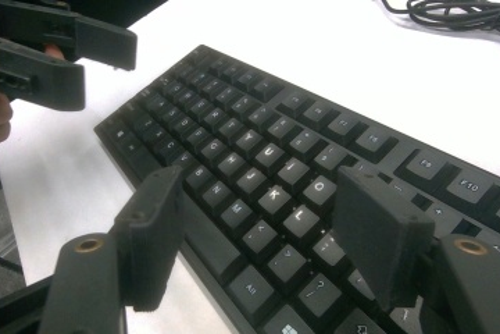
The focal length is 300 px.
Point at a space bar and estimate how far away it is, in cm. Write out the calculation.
Position in the image: (220, 256)
Endpoints: (193, 249), (218, 229)
Apparent size = √((218 − 193)² + (249 − 229)²) = 32 px
Actual size ≈ 1.7 cm
Depth = focal length × actual size / apparent size = 300 × 1.7 / 32 = 15.9 cm
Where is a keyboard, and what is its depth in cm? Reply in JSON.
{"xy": [259, 138], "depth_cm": 18.4}
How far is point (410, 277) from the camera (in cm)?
6.5
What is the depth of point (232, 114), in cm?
21.2
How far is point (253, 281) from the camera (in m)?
0.137
